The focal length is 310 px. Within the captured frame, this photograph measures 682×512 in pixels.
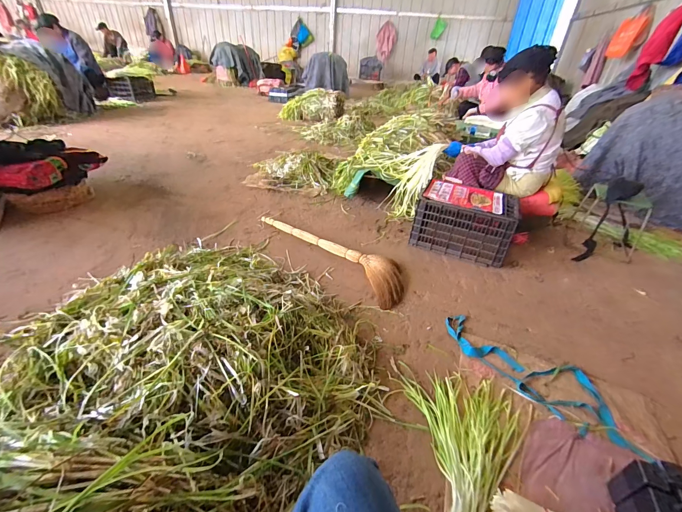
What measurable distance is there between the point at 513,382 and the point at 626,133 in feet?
7.092

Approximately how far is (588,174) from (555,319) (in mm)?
1654

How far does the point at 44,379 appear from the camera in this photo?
2.670 feet

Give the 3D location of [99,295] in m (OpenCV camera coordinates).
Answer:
(-0.783, 0.129, 1.017)

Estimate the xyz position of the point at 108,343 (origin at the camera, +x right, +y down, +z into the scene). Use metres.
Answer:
(-0.632, 0.238, 0.852)

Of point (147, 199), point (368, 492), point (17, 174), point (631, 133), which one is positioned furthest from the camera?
point (631, 133)

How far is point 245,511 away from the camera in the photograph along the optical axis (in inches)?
24.19

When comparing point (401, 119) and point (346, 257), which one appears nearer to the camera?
point (346, 257)

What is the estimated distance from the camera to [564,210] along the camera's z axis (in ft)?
6.639

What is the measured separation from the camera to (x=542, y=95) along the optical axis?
147.9cm

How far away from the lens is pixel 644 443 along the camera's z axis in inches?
34.78

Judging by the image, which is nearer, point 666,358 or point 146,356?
point 146,356

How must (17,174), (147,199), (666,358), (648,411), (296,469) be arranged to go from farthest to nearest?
(147,199)
(17,174)
(666,358)
(648,411)
(296,469)

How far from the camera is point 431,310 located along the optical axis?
1269 mm

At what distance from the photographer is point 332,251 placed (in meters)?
1.531

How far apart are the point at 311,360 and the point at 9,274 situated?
4.140 ft

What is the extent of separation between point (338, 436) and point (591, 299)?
126.5cm

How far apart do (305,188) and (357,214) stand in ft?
1.506

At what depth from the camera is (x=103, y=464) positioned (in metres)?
0.514

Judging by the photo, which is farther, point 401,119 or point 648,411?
point 401,119

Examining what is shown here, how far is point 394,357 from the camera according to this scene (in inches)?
41.97

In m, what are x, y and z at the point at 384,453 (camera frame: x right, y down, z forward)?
(0.114, 0.517, 0.820)

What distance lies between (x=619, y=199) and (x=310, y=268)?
1.590 meters
